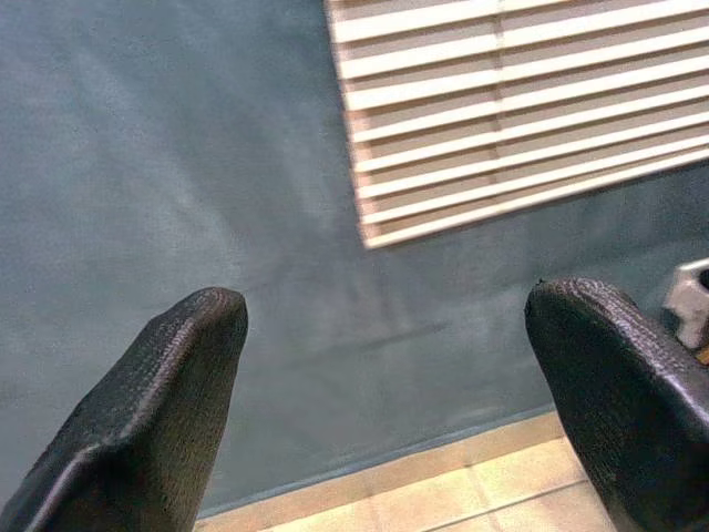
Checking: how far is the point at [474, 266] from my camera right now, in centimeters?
~56.1 centimeters
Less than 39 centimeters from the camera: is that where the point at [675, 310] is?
No
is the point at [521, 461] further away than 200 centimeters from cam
No
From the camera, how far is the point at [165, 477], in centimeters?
~6.5 centimeters
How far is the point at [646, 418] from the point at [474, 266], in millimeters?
~509 millimeters
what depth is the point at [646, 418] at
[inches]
~2.5 inches
